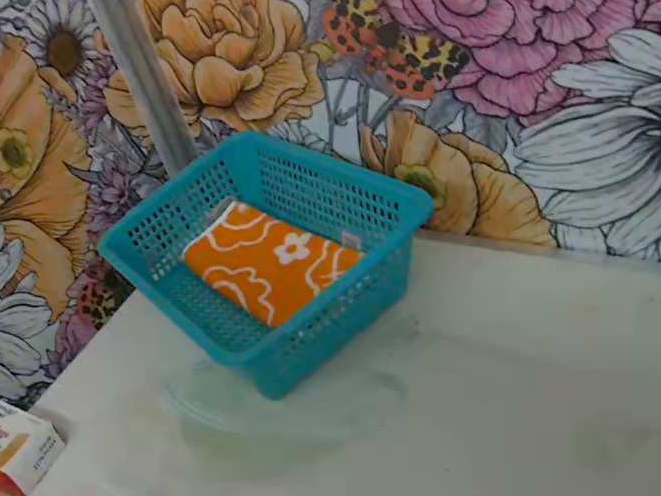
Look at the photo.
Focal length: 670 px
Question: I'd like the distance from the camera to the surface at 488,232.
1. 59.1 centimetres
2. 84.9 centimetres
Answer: 2.

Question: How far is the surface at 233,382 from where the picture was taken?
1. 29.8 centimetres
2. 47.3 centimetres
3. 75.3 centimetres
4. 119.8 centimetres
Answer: 3.

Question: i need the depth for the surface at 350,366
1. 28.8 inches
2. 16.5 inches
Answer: 1.

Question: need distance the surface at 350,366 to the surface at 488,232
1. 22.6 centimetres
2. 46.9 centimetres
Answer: 1.

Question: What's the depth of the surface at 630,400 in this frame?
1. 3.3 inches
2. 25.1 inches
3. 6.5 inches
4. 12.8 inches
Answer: 2.

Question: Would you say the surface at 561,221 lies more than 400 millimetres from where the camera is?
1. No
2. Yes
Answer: 2.

